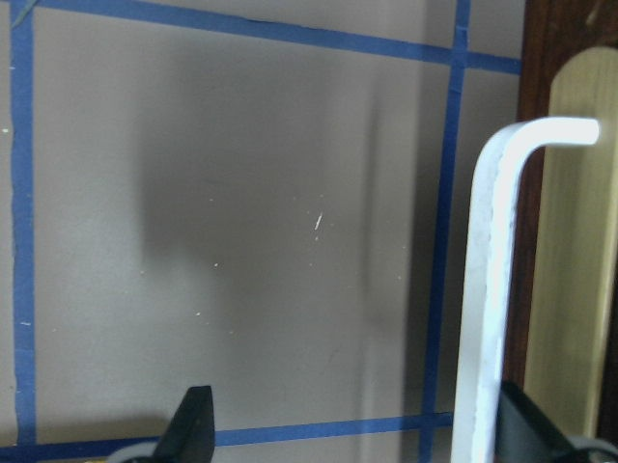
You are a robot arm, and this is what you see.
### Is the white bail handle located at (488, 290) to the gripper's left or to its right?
right

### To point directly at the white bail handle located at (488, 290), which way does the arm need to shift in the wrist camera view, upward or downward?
up

